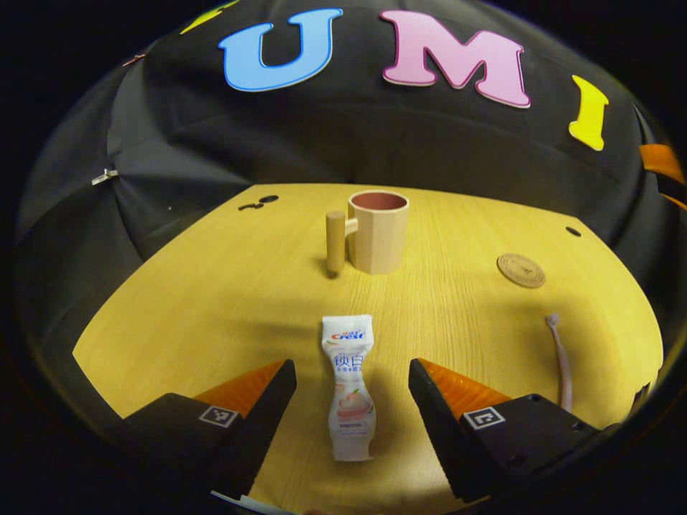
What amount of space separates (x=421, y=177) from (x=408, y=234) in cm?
25.3

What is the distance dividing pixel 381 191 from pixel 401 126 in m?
0.29

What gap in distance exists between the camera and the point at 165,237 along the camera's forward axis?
0.59 m

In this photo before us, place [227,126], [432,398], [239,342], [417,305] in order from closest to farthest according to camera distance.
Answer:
[432,398] → [239,342] → [417,305] → [227,126]

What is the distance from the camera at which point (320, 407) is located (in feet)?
0.52

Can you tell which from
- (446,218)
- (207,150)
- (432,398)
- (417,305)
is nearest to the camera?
(432,398)

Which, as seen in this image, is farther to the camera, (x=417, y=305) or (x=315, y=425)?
(x=417, y=305)

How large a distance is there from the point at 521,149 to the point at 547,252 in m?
0.30

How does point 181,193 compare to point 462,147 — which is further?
point 181,193

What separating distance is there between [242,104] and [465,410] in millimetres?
720

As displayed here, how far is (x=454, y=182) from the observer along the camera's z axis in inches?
20.22

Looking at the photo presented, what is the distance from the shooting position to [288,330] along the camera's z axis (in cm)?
22.9

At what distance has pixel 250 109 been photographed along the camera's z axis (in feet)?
1.45

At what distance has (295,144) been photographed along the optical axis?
0.52 meters

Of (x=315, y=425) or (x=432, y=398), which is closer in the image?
(x=432, y=398)

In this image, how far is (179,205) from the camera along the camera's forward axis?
0.59 m

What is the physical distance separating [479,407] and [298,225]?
409 mm

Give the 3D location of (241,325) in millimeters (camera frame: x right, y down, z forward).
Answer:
(-118, 87, 234)

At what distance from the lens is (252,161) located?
0.58m

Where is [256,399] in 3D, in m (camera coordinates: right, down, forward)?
(-0.045, 0.081, 0.089)

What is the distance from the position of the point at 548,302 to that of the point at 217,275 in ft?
1.62

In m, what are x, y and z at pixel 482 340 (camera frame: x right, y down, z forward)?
(0.151, 0.102, 0.201)

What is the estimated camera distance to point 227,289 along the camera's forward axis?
0.28m
